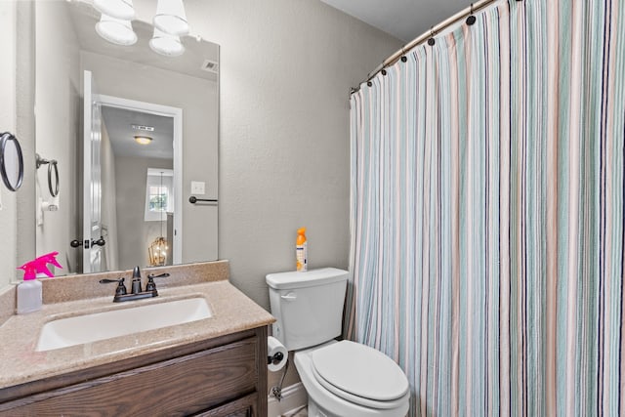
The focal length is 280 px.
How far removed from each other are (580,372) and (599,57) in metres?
0.94

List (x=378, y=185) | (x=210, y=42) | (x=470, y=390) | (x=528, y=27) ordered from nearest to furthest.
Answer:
(x=528, y=27) < (x=470, y=390) < (x=210, y=42) < (x=378, y=185)

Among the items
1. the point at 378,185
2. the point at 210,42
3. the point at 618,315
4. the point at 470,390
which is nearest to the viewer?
the point at 618,315

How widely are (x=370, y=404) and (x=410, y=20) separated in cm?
221

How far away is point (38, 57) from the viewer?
1.01 m

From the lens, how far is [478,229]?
111 centimetres

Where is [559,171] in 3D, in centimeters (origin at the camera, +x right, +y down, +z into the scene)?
(80, -12, 90)

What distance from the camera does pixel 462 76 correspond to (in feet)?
3.86

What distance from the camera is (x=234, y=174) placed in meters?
1.43

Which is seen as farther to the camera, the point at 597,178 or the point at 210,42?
the point at 210,42

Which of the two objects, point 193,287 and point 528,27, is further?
point 193,287

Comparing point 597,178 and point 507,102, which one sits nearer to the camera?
point 597,178

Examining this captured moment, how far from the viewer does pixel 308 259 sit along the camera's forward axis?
169 centimetres

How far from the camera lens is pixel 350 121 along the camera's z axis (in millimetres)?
1863

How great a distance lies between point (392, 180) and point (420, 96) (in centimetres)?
43

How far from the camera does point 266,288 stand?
1.53 m

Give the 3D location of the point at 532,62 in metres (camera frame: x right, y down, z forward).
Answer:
(0.75, -0.50, 0.95)

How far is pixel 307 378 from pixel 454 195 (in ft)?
3.44

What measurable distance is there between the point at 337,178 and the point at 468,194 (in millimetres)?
834

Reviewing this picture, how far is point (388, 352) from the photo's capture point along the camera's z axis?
4.93ft

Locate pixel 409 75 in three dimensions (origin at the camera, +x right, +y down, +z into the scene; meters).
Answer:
(0.49, -0.67, 1.40)

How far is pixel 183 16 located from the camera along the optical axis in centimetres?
119

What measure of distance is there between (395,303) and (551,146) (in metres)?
0.96
